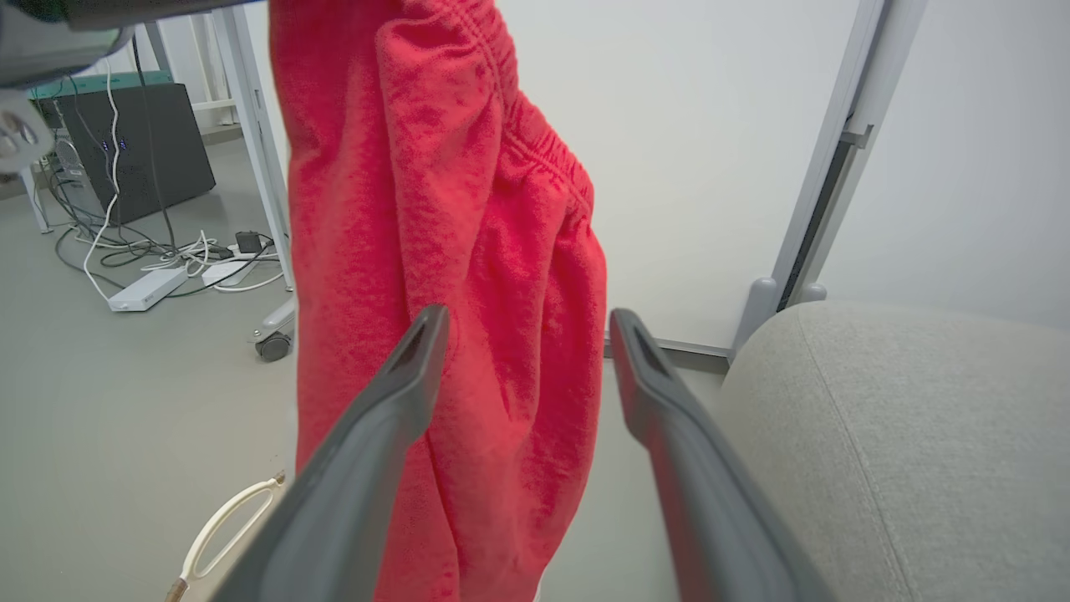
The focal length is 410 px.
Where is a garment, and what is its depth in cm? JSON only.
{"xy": [444, 193], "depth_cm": 10.9}
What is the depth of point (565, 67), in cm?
61.6
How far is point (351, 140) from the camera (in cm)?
10.7
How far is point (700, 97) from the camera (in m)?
0.592
